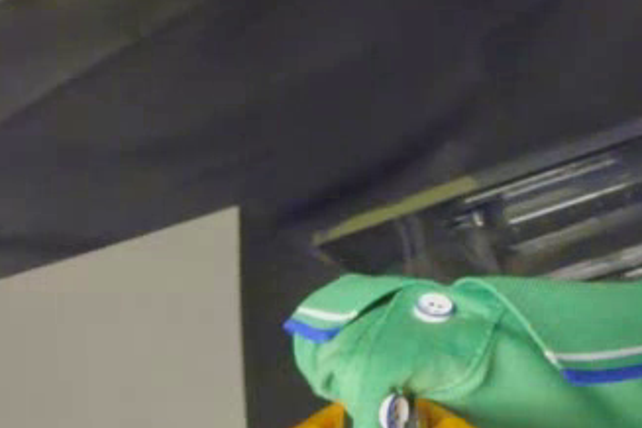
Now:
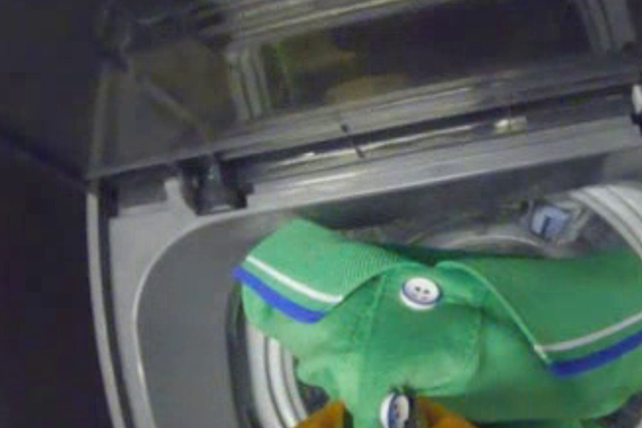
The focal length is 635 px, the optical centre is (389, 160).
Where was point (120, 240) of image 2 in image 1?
hidden
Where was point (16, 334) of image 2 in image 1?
hidden
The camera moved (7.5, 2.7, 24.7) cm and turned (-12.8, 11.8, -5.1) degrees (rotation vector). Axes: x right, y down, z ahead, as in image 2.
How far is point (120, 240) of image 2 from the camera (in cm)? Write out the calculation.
Same point in image 1: hidden, so can't triangulate
Depth by eye ≈ 29.7 cm
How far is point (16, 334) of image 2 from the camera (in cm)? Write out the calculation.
Same point in image 1: hidden, so can't triangulate
Depth by eye ≈ 26.9 cm
